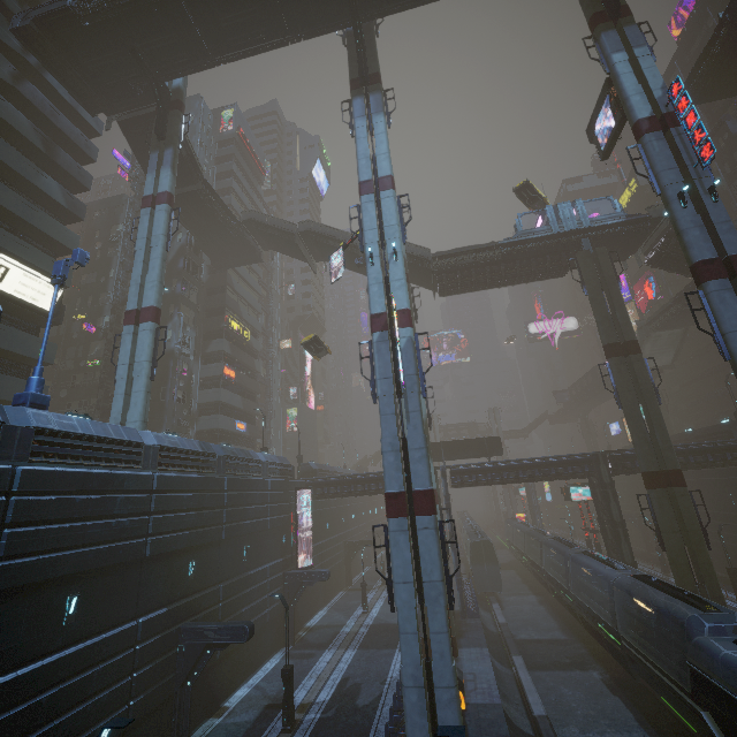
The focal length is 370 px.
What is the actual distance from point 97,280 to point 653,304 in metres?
75.9

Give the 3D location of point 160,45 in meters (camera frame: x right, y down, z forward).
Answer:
(-14.67, -22.79, 26.00)

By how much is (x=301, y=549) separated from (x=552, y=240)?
35337mm

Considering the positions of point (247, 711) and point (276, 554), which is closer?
point (247, 711)

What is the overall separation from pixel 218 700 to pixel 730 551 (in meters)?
45.6

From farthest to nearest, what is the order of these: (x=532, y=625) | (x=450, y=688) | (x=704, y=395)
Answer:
(x=704, y=395), (x=532, y=625), (x=450, y=688)

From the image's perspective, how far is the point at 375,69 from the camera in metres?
25.2

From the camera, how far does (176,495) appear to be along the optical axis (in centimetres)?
1864

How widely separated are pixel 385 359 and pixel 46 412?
14018 mm

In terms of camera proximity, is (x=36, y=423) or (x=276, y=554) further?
(x=276, y=554)

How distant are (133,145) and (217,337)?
1975 cm

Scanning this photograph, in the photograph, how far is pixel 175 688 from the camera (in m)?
16.8

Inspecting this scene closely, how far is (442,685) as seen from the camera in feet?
46.4

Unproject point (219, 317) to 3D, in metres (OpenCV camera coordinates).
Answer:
(-17.77, -6.11, 43.91)

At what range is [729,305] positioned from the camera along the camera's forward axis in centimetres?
1619

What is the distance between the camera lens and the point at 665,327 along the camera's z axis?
43.8 meters

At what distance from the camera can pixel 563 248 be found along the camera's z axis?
32.2 m

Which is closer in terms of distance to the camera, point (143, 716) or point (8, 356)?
point (143, 716)

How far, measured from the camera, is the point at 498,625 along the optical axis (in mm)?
30500

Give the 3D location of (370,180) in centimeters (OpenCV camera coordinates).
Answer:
(10, -1140, 2231)

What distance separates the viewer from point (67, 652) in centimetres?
1261

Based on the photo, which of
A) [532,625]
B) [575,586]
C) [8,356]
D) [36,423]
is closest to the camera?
[36,423]

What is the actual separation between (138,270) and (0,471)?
53.3 feet
